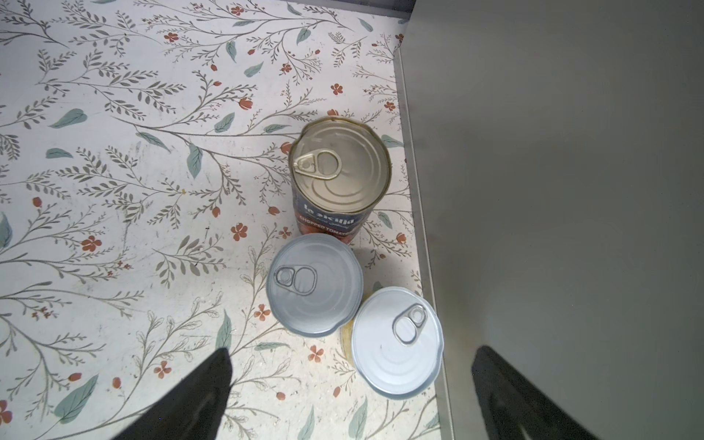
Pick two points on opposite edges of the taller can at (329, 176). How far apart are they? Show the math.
True size ≈ 7.0 cm
Edges: (289, 168), (386, 189)
Size in the image = √((386 - 289)² + (189 - 168)²) = 99 px
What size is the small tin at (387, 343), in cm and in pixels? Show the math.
True size ≈ 7.4 cm
Edges: (351, 343), (443, 343)
Size in the image = 443 - 351 = 92 px
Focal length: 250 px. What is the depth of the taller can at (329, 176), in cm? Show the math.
Depth = focal length · true size / size in the image = 250 · 7.0 / 99 = 17.7 cm
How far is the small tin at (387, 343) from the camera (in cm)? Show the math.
Depth = focal length · true size / size in the image = 250 · 7.4 / 92 = 20.1 cm
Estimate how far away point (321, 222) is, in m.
0.192
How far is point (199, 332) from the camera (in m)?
0.222
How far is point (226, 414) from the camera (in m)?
0.208
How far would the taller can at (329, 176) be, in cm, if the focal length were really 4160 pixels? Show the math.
Depth = focal length · true size / size in the image = 4160 · 7.0 / 99 = 294.1 cm
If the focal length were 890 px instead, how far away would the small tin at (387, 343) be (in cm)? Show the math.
Depth = focal length · true size / size in the image = 890 · 7.4 / 92 = 71.6 cm
